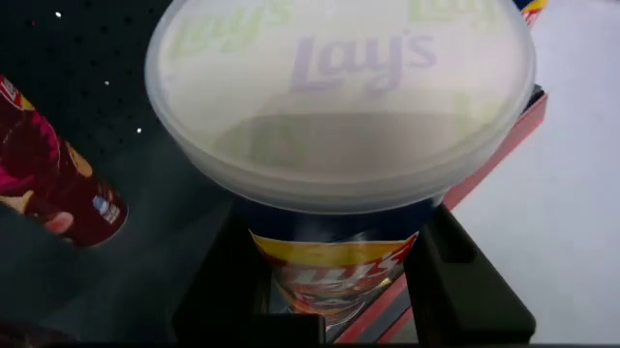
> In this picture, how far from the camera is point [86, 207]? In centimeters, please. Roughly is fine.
29 cm.
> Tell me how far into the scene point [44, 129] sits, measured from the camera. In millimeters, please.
250 mm.
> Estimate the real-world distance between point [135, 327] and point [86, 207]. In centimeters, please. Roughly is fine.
12 cm.
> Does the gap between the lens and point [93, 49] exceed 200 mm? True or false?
True.
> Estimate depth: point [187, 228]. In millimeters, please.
333 mm.
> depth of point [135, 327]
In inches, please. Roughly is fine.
11 in.
